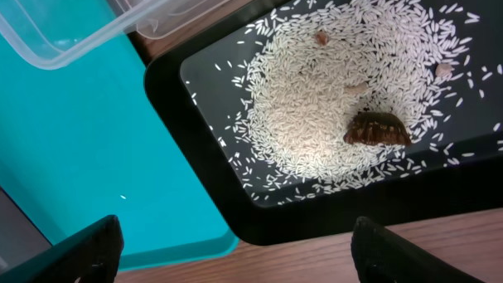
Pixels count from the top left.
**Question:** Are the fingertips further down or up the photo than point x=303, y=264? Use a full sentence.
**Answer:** In the photo, the fingertips appear further up.

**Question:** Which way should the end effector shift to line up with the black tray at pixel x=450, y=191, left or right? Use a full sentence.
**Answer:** The black tray at pixel x=450, y=191 lies to the gripper's right.

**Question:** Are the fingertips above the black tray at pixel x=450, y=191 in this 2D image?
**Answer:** No.

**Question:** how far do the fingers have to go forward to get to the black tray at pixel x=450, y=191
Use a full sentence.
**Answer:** Looking down the gripper's axis, the fingertips are behind the black tray at pixel x=450, y=191 by 9.7 centimetres.

